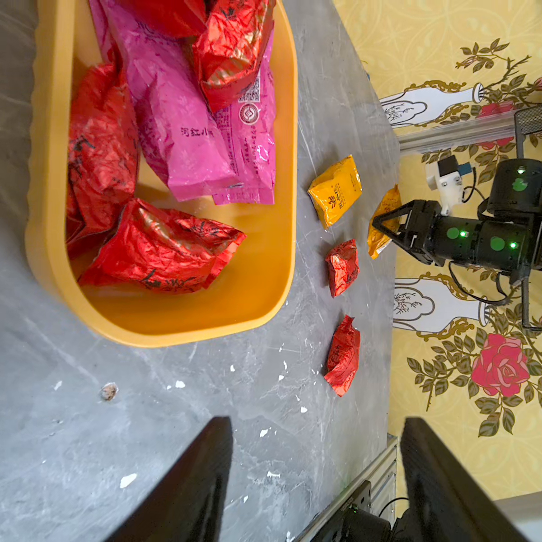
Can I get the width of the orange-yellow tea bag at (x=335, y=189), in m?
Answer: 0.06
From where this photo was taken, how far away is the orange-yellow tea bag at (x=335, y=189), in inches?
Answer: 16
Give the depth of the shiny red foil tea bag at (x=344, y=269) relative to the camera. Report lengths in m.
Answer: 0.42
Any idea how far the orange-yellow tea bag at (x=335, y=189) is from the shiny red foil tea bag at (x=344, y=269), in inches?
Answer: 4
